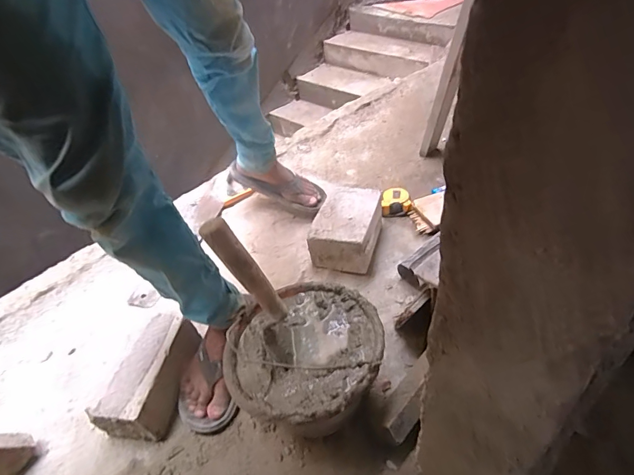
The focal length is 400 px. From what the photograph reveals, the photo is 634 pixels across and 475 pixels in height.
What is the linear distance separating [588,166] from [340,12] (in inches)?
107.95

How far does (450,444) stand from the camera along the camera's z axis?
1.347 feet

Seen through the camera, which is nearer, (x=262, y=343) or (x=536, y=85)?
(x=536, y=85)

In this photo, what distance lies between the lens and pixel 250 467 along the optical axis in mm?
650

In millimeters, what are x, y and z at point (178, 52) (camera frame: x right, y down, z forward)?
(-596, -812, 1768)

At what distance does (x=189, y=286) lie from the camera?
2.155 feet

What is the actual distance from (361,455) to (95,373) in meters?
0.537

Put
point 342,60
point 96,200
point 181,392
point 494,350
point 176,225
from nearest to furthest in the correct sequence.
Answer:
point 494,350
point 96,200
point 176,225
point 181,392
point 342,60

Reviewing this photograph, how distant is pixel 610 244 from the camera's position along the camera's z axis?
0.585 feet

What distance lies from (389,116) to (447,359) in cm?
122.4

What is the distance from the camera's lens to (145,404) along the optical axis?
0.676 meters

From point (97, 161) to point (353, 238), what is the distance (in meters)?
0.506

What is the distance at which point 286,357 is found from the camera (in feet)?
1.993

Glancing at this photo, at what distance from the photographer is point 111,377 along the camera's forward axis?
0.697m

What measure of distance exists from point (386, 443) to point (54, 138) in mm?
608

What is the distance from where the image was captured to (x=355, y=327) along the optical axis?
0.632 m

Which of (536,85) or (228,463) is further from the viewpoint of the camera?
(228,463)

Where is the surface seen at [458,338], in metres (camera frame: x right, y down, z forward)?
(0.112, 0.079, 0.305)

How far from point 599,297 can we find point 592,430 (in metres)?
0.564

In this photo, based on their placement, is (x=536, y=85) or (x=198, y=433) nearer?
(x=536, y=85)

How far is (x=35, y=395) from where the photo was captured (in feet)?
2.587

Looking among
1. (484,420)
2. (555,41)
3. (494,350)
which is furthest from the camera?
(484,420)

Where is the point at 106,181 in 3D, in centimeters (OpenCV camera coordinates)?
(-23.6, -6.4, 46.8)
